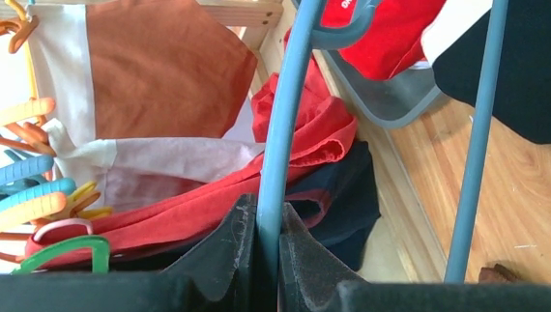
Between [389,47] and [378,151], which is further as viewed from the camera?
[378,151]

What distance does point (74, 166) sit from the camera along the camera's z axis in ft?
1.194

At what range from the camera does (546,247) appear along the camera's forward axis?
0.373 metres

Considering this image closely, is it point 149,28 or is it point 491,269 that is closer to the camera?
point 491,269

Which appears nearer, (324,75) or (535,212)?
(535,212)

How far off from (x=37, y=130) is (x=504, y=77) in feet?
1.265

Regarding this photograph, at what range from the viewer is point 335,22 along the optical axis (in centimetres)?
44.4

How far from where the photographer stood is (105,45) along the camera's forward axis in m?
0.473

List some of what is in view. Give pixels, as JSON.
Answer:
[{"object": "blue-grey hanger", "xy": [293, 66]}]

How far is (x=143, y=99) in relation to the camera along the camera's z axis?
57.0 centimetres

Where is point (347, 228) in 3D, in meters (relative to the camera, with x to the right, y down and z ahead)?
(0.078, 0.079, 0.454)

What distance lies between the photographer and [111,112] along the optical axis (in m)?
0.566

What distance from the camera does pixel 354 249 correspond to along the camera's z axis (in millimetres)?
592

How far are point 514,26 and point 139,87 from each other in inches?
16.86

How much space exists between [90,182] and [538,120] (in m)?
0.371

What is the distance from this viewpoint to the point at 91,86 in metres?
0.517

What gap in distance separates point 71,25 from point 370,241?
1.516 ft

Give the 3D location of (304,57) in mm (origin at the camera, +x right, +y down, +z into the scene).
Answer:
(8, -29, 122)
